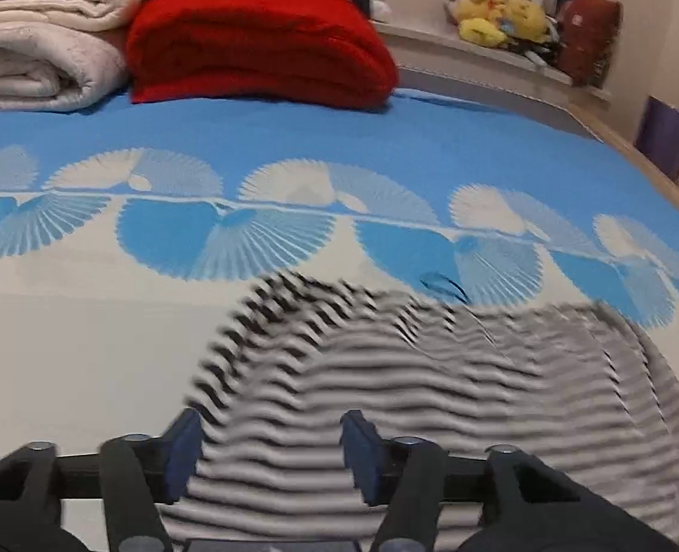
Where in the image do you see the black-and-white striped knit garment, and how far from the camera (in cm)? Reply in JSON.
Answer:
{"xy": [436, 402], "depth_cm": 30.0}

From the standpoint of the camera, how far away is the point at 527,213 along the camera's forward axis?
692 millimetres

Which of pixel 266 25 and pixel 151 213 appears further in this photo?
pixel 266 25

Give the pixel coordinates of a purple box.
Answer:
(668, 134)

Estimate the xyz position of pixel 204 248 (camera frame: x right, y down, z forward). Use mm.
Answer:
(-151, -33, 481)

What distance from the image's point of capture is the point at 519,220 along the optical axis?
66.3cm

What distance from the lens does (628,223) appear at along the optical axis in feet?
2.51

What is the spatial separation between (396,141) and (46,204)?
61.7 centimetres

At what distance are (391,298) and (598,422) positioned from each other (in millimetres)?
221

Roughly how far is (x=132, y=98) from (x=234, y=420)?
80.9cm

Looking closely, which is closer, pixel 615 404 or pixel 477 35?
pixel 615 404

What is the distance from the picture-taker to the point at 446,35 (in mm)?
1304

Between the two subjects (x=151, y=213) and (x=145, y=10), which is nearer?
(x=151, y=213)

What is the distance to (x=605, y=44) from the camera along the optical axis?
1.23 meters

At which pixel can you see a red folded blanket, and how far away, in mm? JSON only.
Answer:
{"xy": [257, 46], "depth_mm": 785}

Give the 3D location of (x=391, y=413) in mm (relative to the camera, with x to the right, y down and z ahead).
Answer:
(38, 95, 297)

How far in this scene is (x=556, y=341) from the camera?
39.4 cm

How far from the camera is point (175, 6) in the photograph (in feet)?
2.34

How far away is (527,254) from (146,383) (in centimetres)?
51.9

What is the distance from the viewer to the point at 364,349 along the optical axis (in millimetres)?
329
